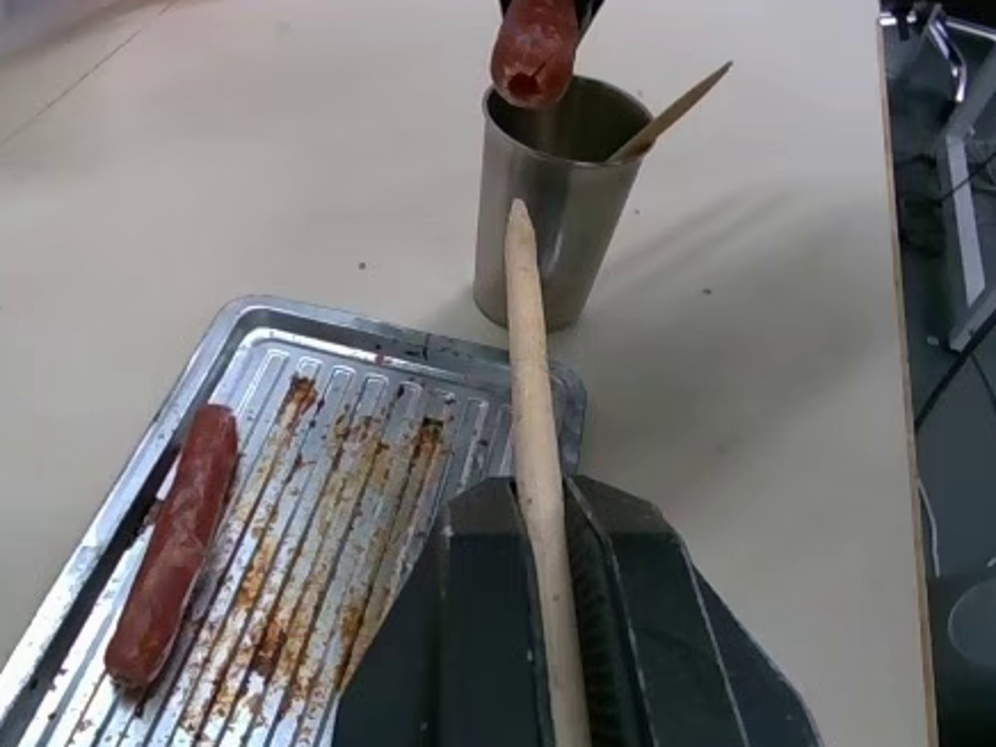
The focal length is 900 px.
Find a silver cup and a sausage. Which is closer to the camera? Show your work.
Silver cup: pixel (547, 158), depth ≈ 29.9 cm
Sausage: pixel (145, 633), depth ≈ 23.8 cm
Comparison: 23.8 < 29.9
Answer: sausage
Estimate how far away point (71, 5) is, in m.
0.47
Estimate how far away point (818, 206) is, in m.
0.44
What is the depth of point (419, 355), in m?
0.33
